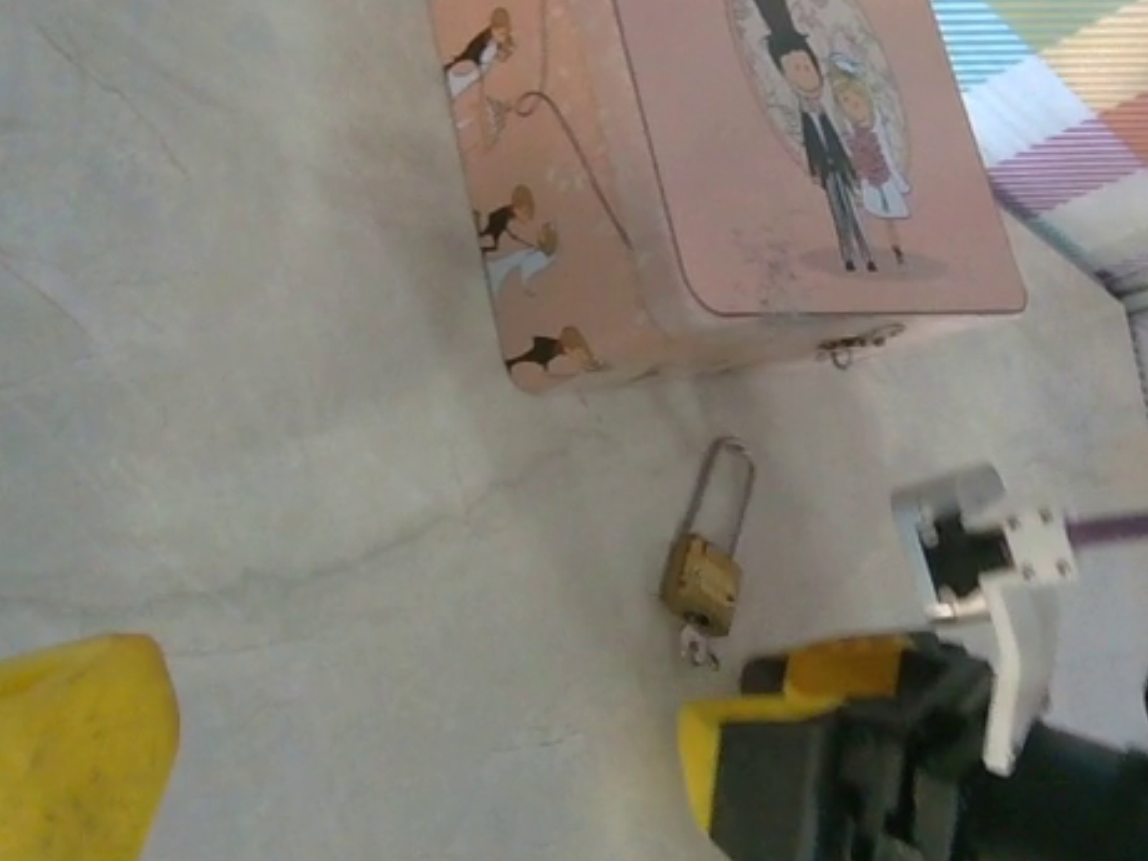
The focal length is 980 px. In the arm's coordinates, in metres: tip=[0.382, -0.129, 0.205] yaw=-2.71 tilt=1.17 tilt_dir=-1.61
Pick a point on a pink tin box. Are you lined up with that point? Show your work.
Pink tin box: pixel (719, 116)
Spot straight below the gripper: (31, 783)
Gap right in the image ≈ 0.119 m
Gap up in the image ≈ 0.195 m
Image right, in the arm's axes = (cos(yaw), sin(yaw)) = (cos(-2.71), sin(-2.71)) = (-0.908, -0.418)
Image up, in the arm's axes = (-sin(yaw), cos(yaw)) = (0.418, -0.908)
Move = gap right × image right + gap up × image up = 0.119 × (-0.908, -0.418) + 0.195 × (0.418, -0.908) = (-0.027, -0.227) m
Goal = tip + move = (0.382, -0.129) + (-0.027, -0.227) = (0.355, -0.356) m
Distance to move = √((-0.027)² + (-0.227)²) = 0.229 m
Lined up (within 0.02 m)? 0.229 ≥ 0.02, so no
